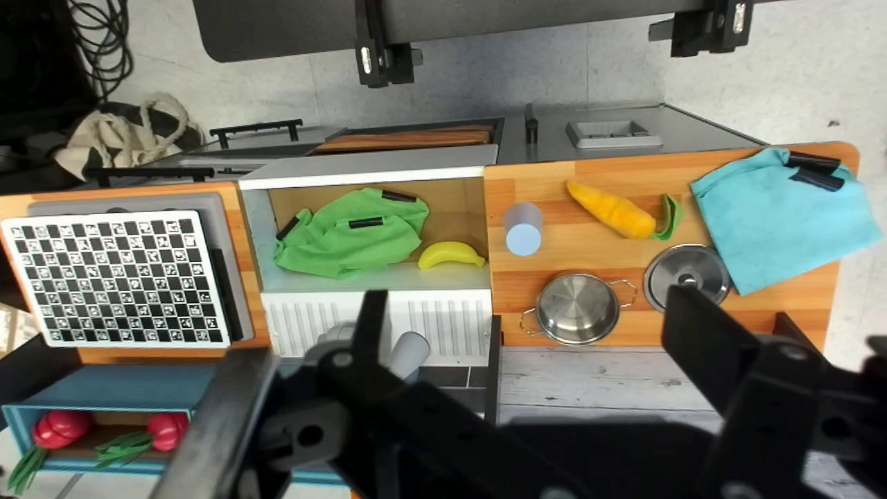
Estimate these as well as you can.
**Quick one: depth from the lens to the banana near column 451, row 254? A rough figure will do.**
Approx. 29 inches

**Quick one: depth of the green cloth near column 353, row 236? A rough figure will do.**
Approx. 29 inches

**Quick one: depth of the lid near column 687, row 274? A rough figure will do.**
Approx. 24 inches

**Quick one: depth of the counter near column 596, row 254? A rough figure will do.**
Approx. 25 inches

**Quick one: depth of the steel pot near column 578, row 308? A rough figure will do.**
Approx. 26 inches

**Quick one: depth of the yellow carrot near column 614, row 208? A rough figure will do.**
Approx. 22 inches

